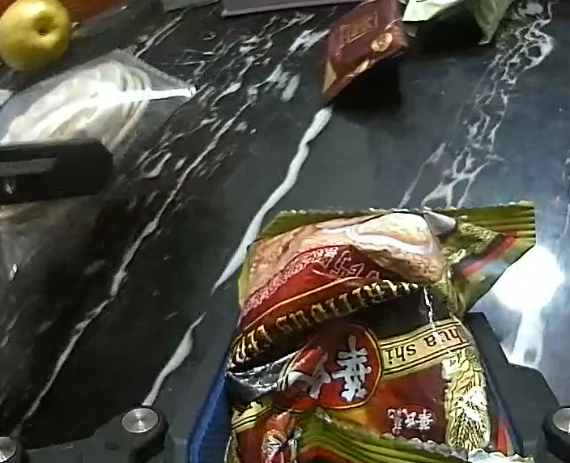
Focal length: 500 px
Operator: What is the distance between the camera and the spot at (470, 17)? I need it in metres. Just the number.
Robot: 0.194
Operator: What is the distance between the camera and the spot at (519, 320)? I need it in metres. Just the number.
Robot: 0.126
Operator: What is the distance between the camera and the spot at (542, 363)? I need it in metres. Just the number.
Robot: 0.117
Operator: What is the distance between the camera and the spot at (566, 53)? I need it in metres. Just the number.
Robot: 0.182
Operator: What is the distance between the camera and the spot at (563, 182)? I need it in metres. Just the number.
Robot: 0.146
Operator: What is the distance between the camera and the spot at (194, 133)? I need it in metres. Just the number.
Robot: 0.212
